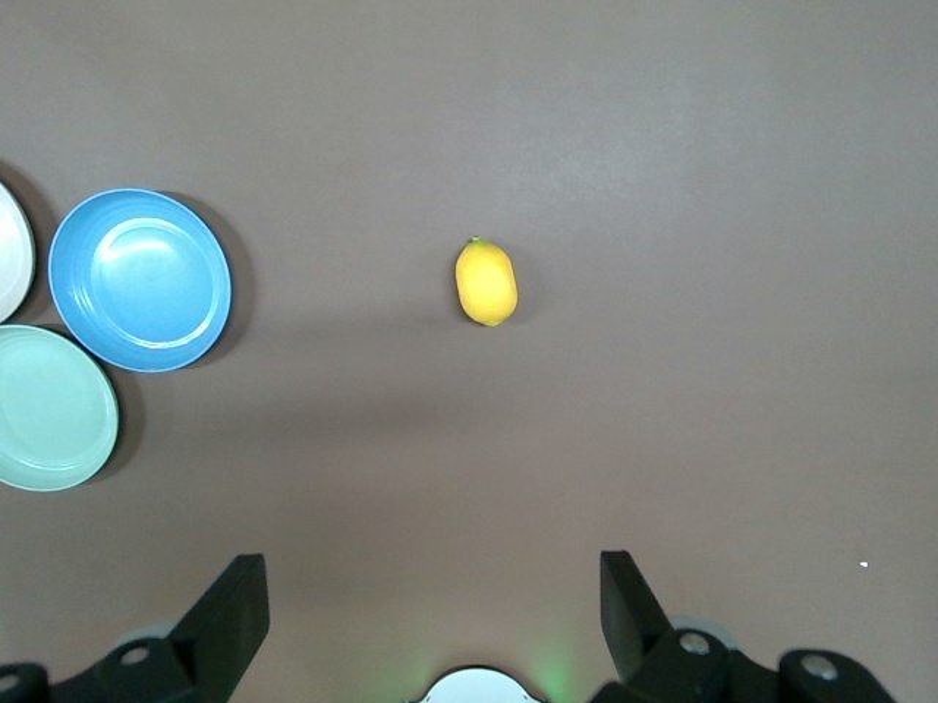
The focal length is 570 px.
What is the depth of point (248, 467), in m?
0.675
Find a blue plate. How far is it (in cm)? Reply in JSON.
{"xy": [138, 267], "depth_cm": 61.8}
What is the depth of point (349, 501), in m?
0.680
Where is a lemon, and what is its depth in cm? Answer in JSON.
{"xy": [487, 286], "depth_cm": 56.0}
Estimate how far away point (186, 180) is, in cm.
60.6
